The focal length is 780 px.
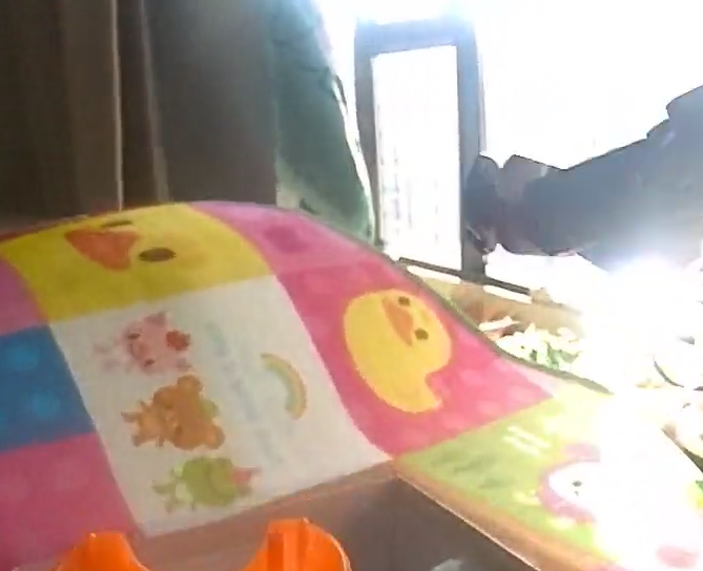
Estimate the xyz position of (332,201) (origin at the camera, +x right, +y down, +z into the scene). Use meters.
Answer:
(-0.036, -0.177, 1.645)

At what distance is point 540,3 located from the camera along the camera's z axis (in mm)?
2439

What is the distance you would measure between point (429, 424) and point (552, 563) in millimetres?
218

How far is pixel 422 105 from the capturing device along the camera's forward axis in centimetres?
318.6

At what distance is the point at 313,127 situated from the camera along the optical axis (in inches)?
63.52

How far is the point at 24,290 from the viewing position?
1.855 feet

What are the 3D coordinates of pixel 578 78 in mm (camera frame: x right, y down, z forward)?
(744, -677, 2406)

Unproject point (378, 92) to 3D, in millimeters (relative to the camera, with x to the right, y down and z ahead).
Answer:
(144, -868, 3476)

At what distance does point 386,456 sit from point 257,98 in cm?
106.3

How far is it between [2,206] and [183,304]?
60.4cm

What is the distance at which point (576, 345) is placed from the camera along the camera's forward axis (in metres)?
2.362

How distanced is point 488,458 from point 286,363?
0.172 metres

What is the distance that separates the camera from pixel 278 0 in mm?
1604

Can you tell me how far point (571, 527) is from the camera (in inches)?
19.05

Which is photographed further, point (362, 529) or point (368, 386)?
point (368, 386)

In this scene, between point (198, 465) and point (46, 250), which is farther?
point (46, 250)

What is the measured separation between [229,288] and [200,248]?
0.054 meters

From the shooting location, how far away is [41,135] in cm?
105.0

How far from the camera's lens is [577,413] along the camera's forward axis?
2.173 ft

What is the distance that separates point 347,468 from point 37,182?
2.528ft

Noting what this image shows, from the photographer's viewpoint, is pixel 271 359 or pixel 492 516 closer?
pixel 492 516

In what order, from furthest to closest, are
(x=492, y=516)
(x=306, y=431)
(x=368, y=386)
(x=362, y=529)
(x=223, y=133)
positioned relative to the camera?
(x=223, y=133) > (x=368, y=386) > (x=306, y=431) > (x=492, y=516) > (x=362, y=529)

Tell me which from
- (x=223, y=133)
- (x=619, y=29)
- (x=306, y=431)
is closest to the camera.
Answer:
(x=306, y=431)
